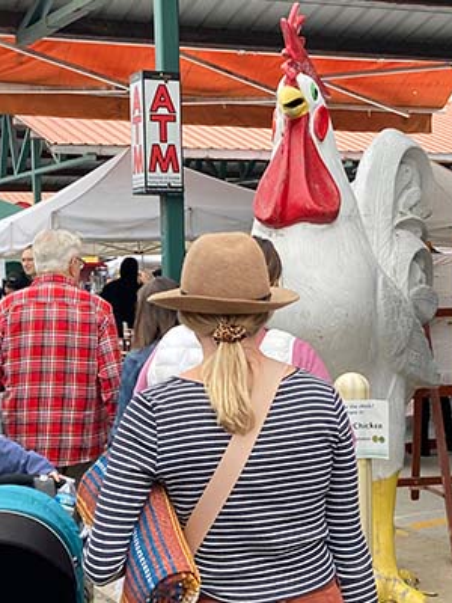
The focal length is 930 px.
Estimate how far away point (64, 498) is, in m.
2.992
